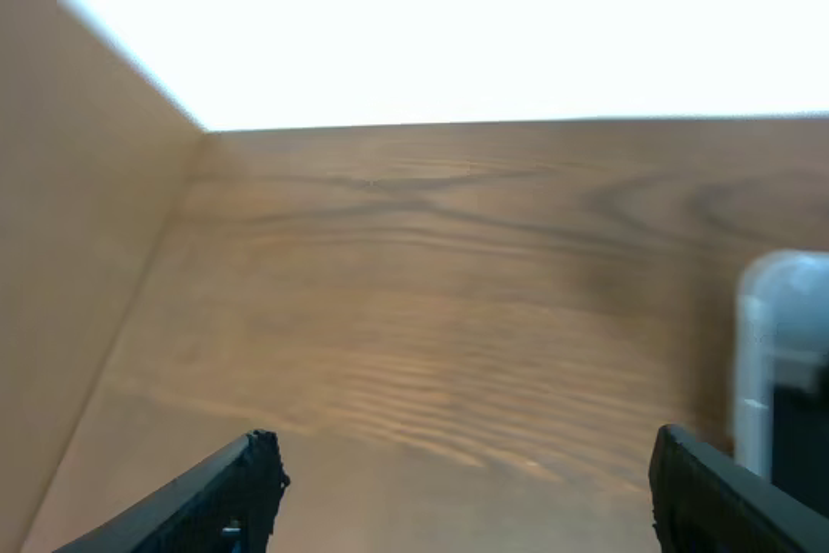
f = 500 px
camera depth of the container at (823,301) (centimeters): 30
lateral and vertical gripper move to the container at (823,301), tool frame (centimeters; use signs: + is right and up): (+22, -7)
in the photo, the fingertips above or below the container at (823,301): below
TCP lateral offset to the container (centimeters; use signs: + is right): +22
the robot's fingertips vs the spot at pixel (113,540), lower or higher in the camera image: higher
